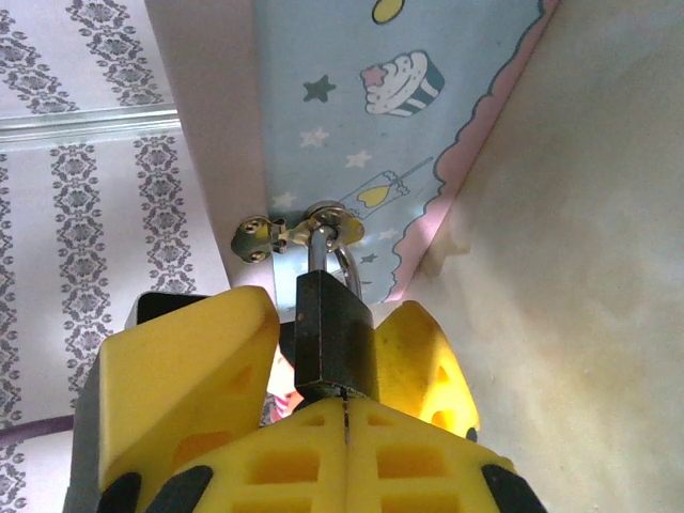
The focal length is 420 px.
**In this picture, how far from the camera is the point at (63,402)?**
63.2 cm

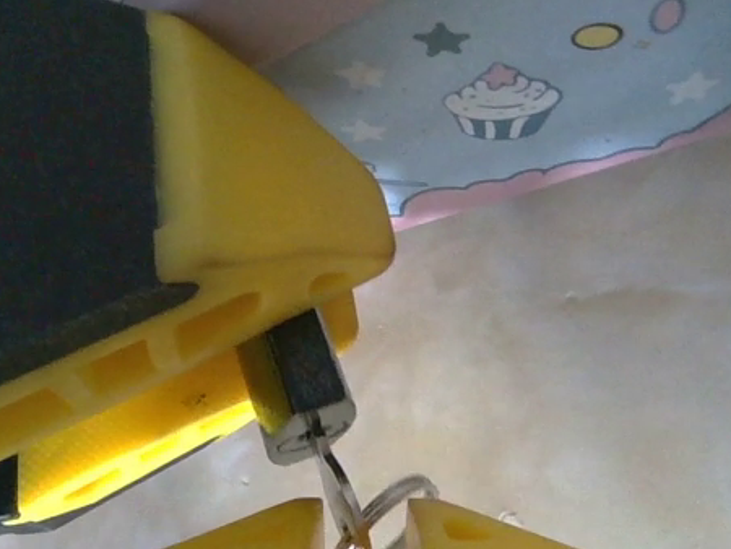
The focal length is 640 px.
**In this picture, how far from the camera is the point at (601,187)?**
12.6 cm

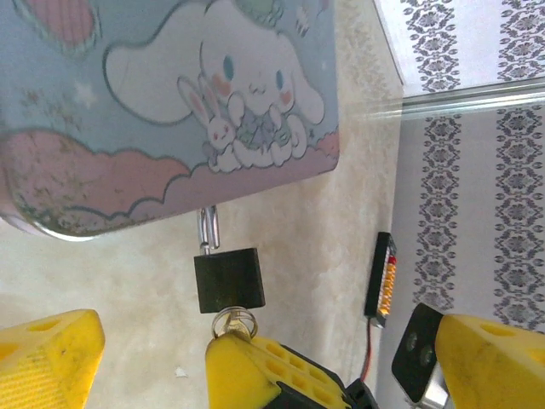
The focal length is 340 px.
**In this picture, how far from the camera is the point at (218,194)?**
11.5 cm

